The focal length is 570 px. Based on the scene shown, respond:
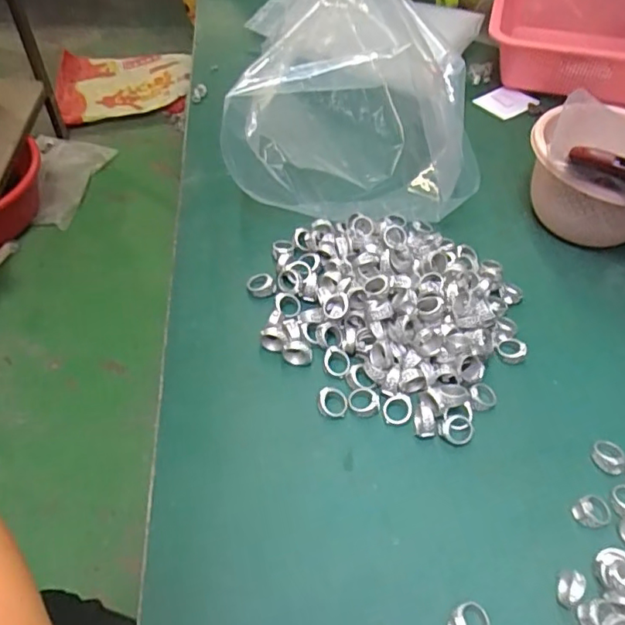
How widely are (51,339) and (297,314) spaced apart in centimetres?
109.9

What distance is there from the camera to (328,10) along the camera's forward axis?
1.940 feet

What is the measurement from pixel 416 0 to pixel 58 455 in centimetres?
102.5

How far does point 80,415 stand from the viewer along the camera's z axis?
1203mm

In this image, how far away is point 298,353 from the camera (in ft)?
1.462

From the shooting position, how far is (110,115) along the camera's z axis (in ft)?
6.130

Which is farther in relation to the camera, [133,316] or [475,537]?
[133,316]

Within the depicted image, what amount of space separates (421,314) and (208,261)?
0.199 meters

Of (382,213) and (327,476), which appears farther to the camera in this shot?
(382,213)

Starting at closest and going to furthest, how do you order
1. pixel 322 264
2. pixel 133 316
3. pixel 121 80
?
pixel 322 264, pixel 133 316, pixel 121 80

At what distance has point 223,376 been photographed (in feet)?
1.443

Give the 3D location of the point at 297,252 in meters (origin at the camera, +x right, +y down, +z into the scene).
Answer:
(-0.014, -0.055, 0.515)

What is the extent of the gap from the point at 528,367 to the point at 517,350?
1.7 cm

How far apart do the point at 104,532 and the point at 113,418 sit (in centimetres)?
23.1

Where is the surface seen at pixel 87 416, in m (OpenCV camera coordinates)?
(-0.469, 0.215, 1.201)

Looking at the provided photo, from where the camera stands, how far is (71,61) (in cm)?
204.4

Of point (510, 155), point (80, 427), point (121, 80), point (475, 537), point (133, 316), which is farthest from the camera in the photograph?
point (121, 80)

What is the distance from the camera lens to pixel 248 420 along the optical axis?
1.365ft

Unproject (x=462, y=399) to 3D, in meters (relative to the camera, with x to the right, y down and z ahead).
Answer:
(0.111, 0.064, 0.423)

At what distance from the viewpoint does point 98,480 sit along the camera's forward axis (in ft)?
3.605

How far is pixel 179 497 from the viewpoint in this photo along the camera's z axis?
15.05 inches

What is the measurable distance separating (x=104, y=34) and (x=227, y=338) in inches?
83.57

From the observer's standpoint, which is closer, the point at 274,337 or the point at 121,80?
the point at 274,337
